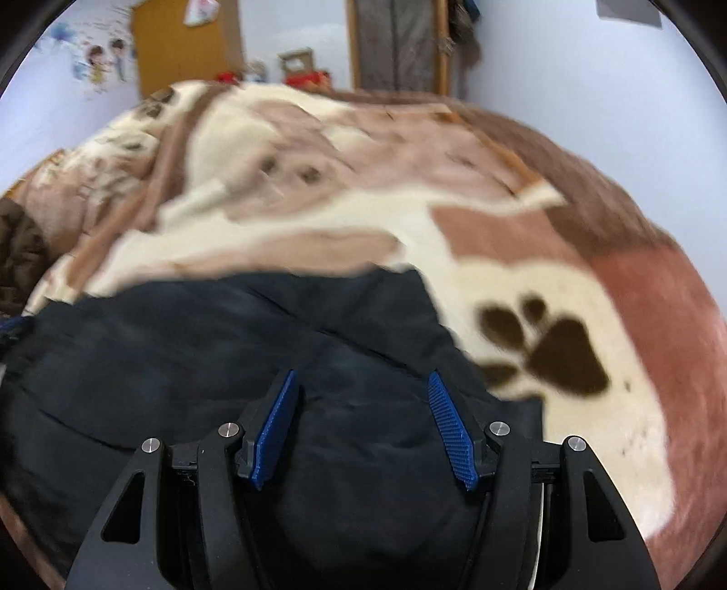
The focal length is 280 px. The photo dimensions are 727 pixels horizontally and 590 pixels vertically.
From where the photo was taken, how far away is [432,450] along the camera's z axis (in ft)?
0.308

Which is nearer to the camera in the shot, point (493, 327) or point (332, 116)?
point (493, 327)

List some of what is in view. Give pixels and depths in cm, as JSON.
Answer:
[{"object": "black jacket", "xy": [218, 359], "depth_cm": 11.8}]

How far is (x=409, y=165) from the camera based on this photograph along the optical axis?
16.56 inches

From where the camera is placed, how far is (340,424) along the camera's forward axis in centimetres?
10.4

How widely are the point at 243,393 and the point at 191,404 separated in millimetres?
26

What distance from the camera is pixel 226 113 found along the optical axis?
0.420 metres

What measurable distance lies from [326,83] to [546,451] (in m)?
2.588

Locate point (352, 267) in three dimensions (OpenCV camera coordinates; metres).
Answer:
(-0.009, -0.034, 0.254)

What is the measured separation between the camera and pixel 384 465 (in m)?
0.091

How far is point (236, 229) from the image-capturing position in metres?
0.346

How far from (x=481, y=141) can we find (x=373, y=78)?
2.432 meters

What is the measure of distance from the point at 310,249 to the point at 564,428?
0.272 metres

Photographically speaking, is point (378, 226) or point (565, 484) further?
point (378, 226)

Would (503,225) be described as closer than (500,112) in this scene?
Yes

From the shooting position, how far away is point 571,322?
17.9 centimetres

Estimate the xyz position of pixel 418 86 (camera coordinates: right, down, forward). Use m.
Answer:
(0.560, -2.171, 2.110)

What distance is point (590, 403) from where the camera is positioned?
0.135 metres
